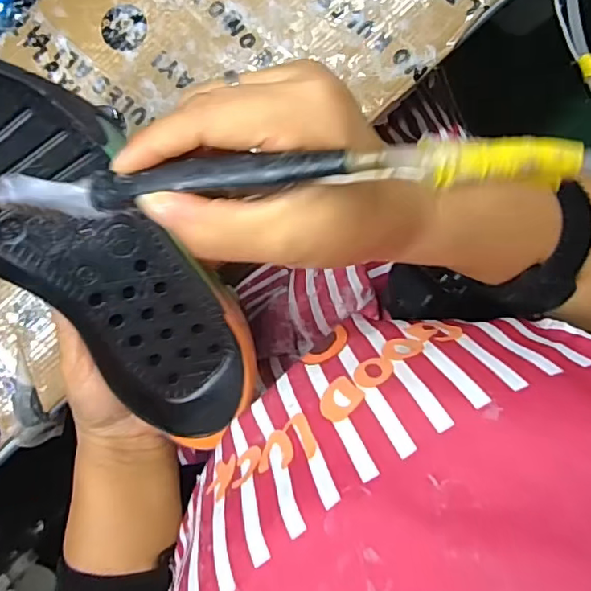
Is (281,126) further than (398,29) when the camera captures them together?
No

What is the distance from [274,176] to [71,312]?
0.178 metres

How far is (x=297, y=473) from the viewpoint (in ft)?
0.775

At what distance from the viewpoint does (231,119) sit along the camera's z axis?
161 mm

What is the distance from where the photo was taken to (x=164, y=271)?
29.8 centimetres

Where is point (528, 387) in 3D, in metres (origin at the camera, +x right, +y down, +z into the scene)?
(0.087, 0.032, 0.218)

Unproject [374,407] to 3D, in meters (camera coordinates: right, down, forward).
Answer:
(0.031, 0.042, 0.233)

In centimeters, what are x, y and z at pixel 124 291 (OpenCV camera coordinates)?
(-9.6, -0.5, 29.8)

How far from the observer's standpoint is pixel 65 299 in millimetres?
289

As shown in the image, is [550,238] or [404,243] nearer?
[404,243]

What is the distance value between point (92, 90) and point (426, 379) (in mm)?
297

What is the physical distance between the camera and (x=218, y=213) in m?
0.174

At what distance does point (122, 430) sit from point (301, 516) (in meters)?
0.158

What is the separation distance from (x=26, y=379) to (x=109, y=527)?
12.8 centimetres

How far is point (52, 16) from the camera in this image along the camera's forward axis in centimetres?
34.9

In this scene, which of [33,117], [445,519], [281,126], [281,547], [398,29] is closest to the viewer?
[281,126]

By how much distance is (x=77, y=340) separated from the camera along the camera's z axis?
303 millimetres

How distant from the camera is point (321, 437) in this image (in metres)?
0.238

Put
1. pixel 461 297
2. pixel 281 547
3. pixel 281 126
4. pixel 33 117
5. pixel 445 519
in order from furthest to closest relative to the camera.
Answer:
pixel 461 297, pixel 33 117, pixel 281 547, pixel 445 519, pixel 281 126

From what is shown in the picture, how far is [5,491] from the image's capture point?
51.8 cm

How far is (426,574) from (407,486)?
0.026 metres

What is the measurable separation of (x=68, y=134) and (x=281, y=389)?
167mm

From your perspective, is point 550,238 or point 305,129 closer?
point 305,129
